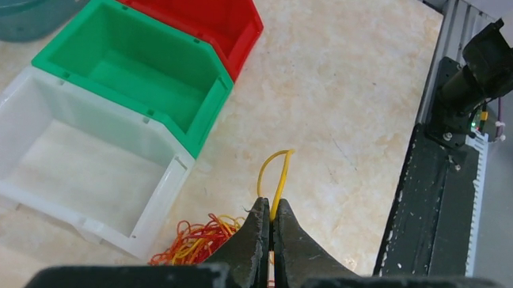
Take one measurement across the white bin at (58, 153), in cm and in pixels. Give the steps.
Real size ≈ 12.2 cm
Opposite edges: (43, 212), (95, 95)
Apparent size = √((95 − 43)² + (212 − 95)²) = 128 px
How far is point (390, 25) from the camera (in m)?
0.643
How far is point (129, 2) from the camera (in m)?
0.394
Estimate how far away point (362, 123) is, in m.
0.520
